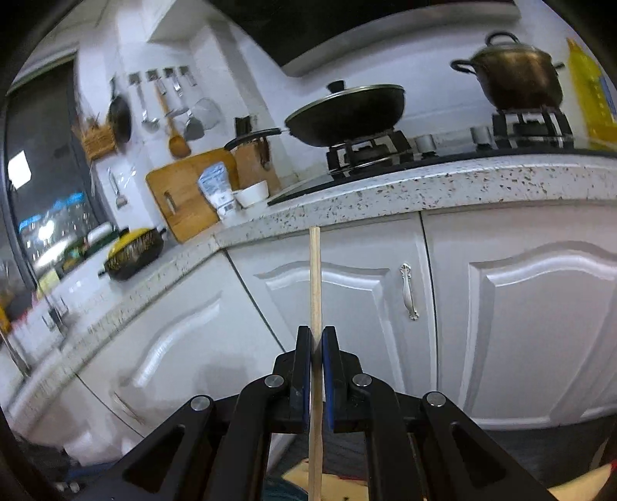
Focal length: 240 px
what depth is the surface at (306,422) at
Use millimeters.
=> Its depth is about 68 millimeters.
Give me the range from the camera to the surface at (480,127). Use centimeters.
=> Maybe 23.7 centimeters.
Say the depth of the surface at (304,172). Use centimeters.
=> It's about 95.5 centimeters away.
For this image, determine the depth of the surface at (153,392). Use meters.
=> Estimated at 0.383 meters.
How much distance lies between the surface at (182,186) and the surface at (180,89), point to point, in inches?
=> 18.4 inches or so.
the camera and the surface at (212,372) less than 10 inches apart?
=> No
